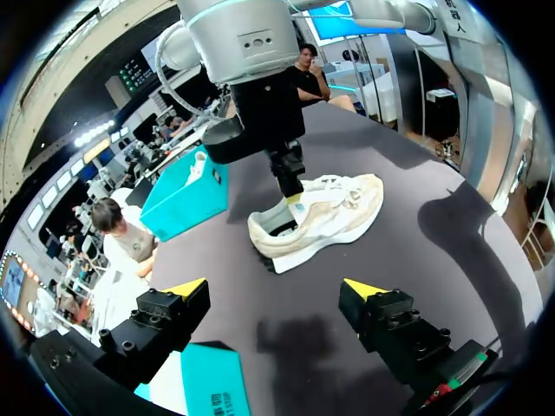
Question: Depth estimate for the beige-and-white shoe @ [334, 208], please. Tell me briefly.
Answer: Approximately 28.6 cm.

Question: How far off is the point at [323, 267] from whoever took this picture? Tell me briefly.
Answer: The point at [323, 267] sits about 31.9 cm away.

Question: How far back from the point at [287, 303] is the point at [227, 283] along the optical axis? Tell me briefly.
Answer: Roughly 7.7 cm.

